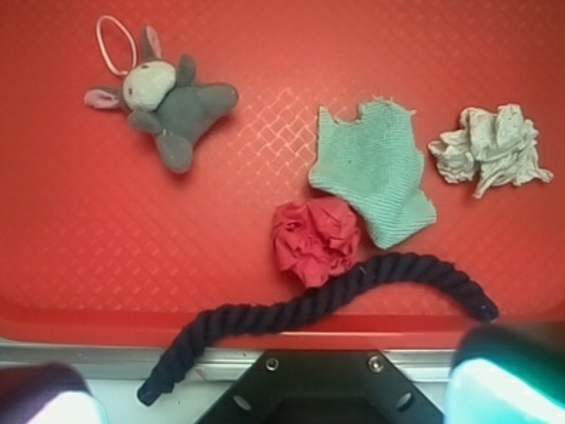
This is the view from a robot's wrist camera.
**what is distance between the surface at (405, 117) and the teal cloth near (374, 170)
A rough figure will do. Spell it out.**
Four centimetres

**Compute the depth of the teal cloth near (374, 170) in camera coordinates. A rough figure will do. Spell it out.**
Twenty-six centimetres

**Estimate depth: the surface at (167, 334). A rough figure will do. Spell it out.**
Twenty-seven centimetres

